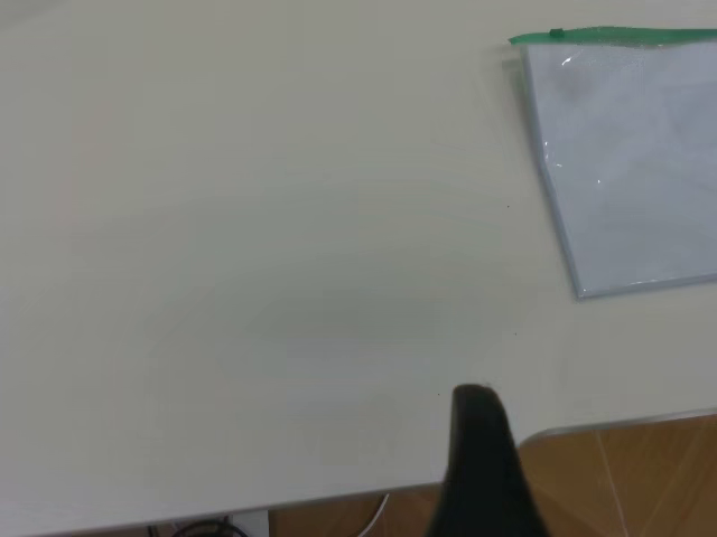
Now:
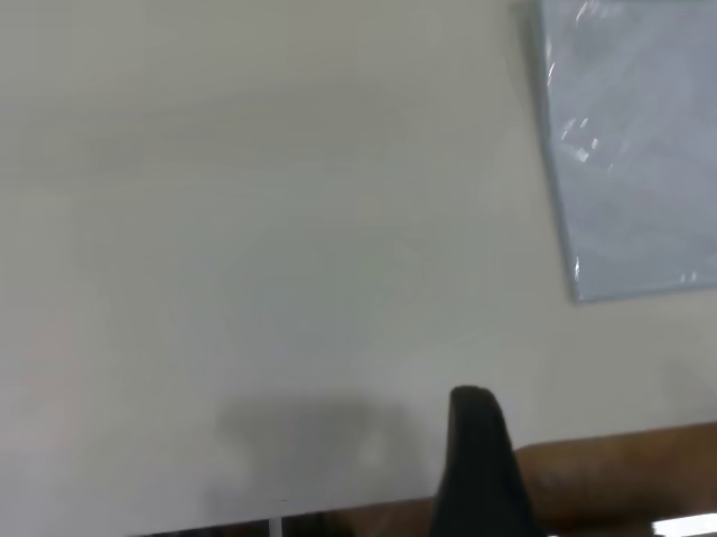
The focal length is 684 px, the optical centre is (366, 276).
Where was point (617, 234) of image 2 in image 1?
[614, 239]
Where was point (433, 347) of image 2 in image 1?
[445, 339]
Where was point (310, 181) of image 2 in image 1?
[330, 200]
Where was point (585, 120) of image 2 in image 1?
[575, 146]
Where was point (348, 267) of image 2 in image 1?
[364, 270]
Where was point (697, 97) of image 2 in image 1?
[675, 127]
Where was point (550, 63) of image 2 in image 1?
[540, 101]
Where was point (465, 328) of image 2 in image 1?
[475, 322]
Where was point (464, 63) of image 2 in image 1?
[464, 106]
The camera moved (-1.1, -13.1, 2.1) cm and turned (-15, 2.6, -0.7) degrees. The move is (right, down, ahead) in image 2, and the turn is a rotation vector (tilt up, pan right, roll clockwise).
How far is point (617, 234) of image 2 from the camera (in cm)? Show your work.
In image 1: (614, 239)
Lens distortion: small
Corrected for the turn = (614, 239) rotated by (15, -2.6, 0.7) degrees = (592, 58)
Disparity in y = 58 - 234 = -176 px
Pixels from centre = 58 - 276 = -218 px
Depth = (focal length * move down - pixels from centre * move ahead) / disparity = (684 * (-13.1) - (-218) * 2.1) / (-176) = (-8960.4 - (-457.8)) / (-176) = -8502.6 / (-176) = 48.3 cm
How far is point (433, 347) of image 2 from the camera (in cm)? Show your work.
In image 1: (445, 339)
Lens distortion: small
Corrected for the turn = (445, 339) rotated by (15, -2.6, 0.7) degrees = (414, 159)
Disparity in y = 159 - 347 = -188 px
Pixels from centre = 159 - 276 = -117 px
Depth = (focal length * move down - pixels from centre * move ahead) / disparity = (684 * (-13.1) - (-117) * 2.1) / (-188) = (-8960.4 - (-245.7)) / (-188) = -8714.7 / (-188) = 46.4 cm
